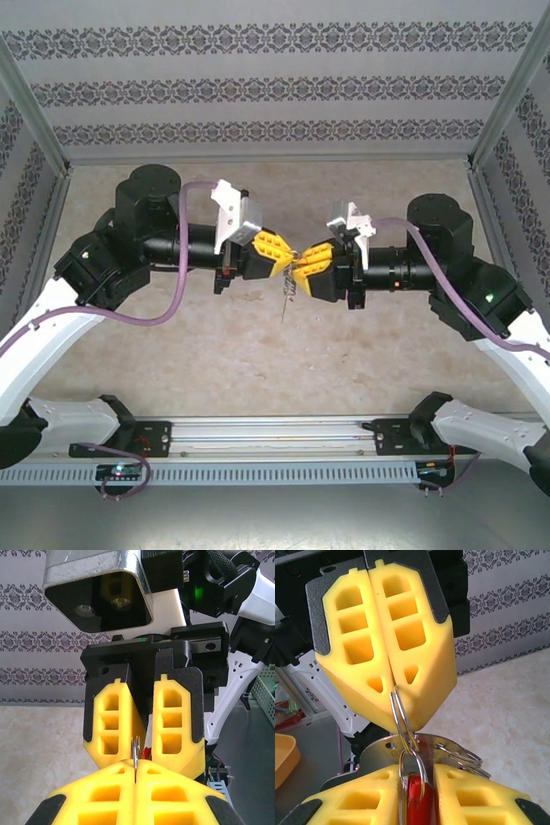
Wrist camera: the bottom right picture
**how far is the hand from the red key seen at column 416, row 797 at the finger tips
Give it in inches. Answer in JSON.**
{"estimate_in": 0.6}

